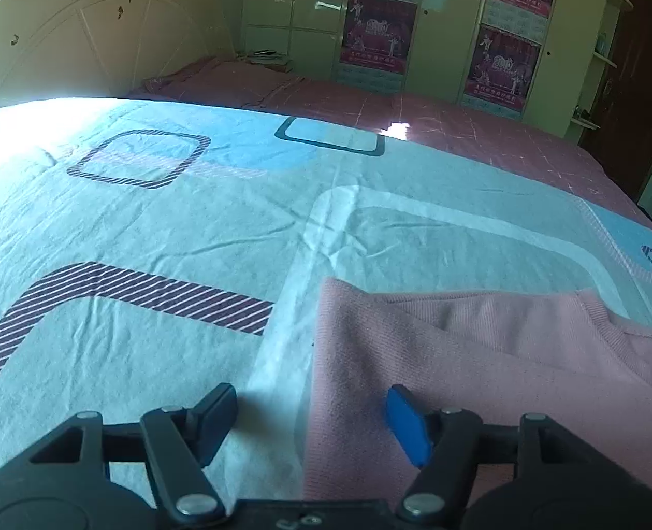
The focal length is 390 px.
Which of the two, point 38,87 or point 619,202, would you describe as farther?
point 619,202

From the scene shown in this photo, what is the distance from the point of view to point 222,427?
0.398ft

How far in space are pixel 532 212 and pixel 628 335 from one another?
15.1 cm

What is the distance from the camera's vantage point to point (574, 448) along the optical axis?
7.2 cm

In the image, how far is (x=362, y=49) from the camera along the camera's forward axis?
2.008 meters

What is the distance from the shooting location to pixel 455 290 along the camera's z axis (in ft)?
0.691

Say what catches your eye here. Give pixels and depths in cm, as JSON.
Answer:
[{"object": "cream arched headboard", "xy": [78, 39], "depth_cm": 80.2}, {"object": "patterned blue bedsheet", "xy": [114, 241], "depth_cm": 21.3}]

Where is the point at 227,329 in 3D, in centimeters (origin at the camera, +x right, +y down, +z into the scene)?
(-4.7, 3.0, 17.7)

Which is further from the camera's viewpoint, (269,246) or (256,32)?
(256,32)

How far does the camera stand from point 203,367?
0.518ft

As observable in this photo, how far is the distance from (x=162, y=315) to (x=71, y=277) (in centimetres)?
6.7

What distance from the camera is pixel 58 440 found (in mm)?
71

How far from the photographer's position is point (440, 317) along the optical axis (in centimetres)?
19.6

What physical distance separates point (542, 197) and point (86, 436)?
0.413m

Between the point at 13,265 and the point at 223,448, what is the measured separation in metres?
0.180

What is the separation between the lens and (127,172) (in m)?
0.275

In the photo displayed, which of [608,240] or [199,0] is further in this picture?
[199,0]

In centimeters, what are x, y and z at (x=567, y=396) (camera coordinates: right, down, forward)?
(12.6, 6.5, 16.3)
